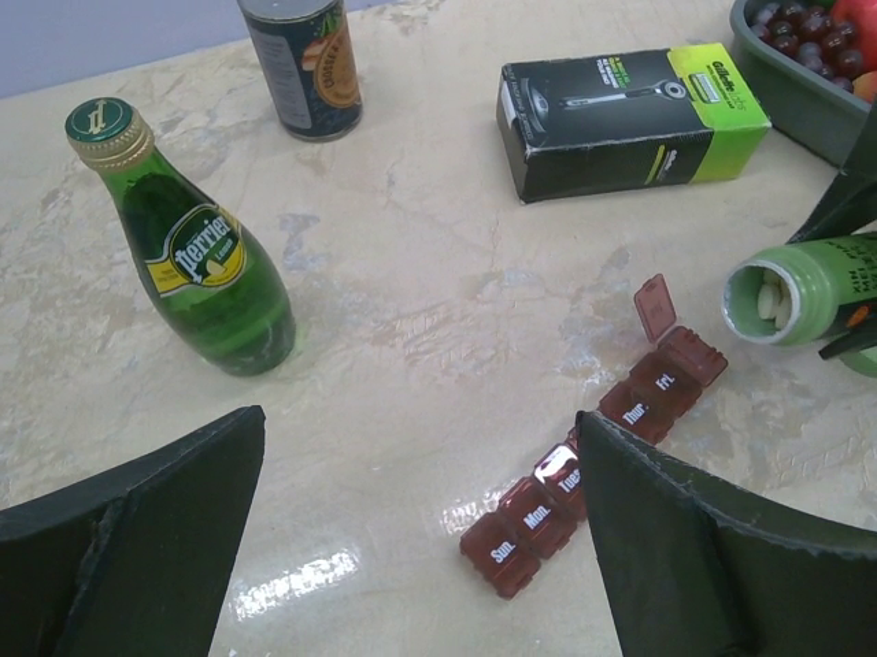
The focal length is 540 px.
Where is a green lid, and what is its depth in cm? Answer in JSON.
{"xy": [99, 119], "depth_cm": 20.4}
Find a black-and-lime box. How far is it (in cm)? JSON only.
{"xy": [672, 115], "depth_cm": 38.8}
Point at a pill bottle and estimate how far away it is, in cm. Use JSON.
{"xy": [826, 274], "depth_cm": 23.7}
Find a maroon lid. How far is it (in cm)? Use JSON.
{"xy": [652, 301], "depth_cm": 32.9}
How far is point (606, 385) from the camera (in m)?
0.35
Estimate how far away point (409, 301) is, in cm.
38.0
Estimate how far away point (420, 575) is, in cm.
29.7
